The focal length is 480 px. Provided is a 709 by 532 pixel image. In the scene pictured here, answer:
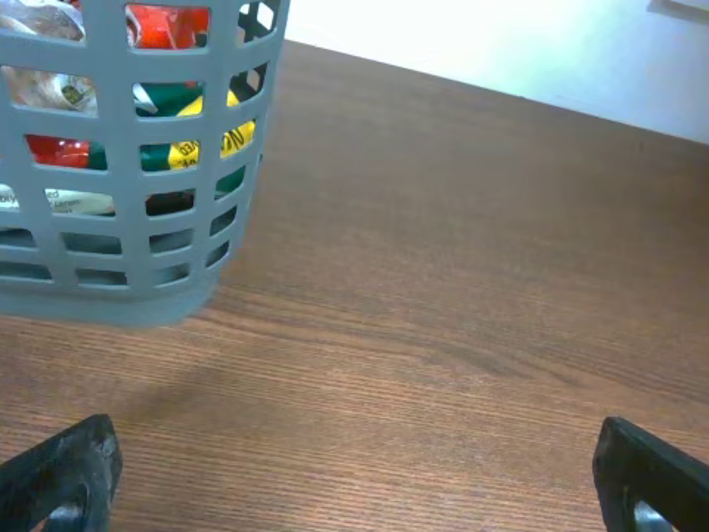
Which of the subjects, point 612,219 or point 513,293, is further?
point 612,219

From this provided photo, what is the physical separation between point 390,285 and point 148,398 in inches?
6.29

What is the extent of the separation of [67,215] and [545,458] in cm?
25.6

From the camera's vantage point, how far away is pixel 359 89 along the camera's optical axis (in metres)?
0.51

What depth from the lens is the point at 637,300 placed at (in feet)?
1.20

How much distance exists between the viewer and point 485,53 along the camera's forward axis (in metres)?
0.56

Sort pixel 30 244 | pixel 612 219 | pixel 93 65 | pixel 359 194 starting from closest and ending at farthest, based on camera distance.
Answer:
pixel 93 65, pixel 30 244, pixel 359 194, pixel 612 219

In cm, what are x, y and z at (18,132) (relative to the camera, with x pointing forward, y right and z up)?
(15.2, -10.7, 4.3)

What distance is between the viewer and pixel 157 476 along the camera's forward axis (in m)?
0.21

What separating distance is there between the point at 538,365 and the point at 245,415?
0.18 meters

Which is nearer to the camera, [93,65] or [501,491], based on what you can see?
[93,65]

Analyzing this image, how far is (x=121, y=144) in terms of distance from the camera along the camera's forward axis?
0.16 meters

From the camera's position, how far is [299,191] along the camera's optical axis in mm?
367

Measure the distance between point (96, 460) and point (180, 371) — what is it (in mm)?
163

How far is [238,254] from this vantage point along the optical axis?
0.31m

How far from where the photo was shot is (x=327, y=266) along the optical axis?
1.044 feet

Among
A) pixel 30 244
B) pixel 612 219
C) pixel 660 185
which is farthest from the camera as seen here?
pixel 660 185

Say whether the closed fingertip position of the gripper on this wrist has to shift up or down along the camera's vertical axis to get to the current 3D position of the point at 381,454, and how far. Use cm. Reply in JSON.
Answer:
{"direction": "down", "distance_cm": 5.9}

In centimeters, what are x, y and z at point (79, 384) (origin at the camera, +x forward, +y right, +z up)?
(22.8, -13.1, -5.7)

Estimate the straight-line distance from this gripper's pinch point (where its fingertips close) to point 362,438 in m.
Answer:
0.15

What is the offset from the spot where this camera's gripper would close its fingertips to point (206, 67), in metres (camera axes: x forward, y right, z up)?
(0.052, -0.046, 0.095)

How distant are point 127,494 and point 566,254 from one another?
34.2cm

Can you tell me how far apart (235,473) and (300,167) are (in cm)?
24.5

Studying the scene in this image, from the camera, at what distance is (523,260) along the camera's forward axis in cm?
36.8

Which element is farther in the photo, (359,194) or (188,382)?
(359,194)

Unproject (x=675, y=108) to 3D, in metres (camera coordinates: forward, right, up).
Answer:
(0.594, 0.405, 0.198)

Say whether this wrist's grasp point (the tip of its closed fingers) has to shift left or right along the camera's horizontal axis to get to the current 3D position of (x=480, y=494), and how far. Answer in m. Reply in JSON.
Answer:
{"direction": "right", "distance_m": 0.062}
